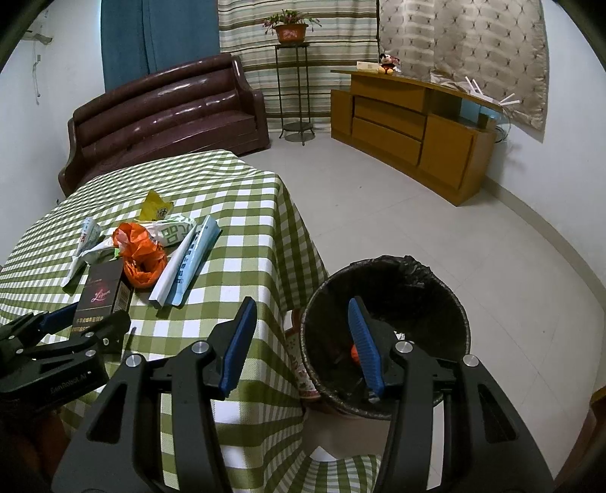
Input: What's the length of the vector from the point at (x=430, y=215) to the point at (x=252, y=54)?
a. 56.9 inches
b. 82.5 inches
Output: b.
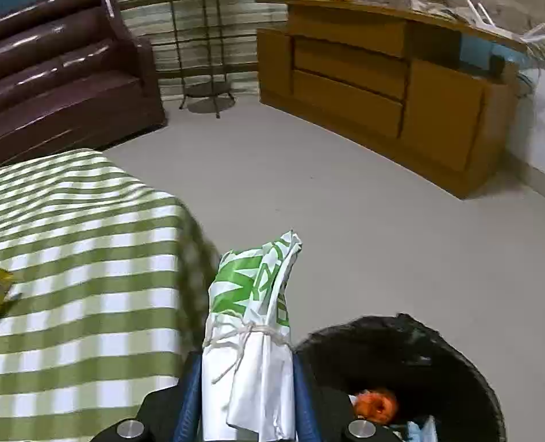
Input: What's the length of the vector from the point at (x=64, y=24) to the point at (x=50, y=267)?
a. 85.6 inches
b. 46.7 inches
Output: a.
